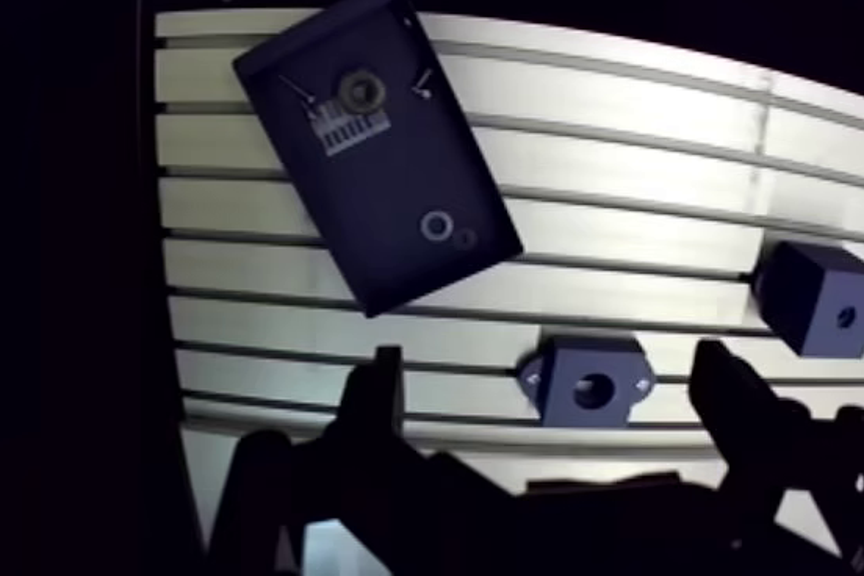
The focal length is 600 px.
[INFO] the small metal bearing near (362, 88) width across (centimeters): 3.2
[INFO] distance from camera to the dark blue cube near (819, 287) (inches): 15.5
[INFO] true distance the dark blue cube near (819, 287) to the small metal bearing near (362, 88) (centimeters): 36.8
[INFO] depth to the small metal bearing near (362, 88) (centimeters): 39.6
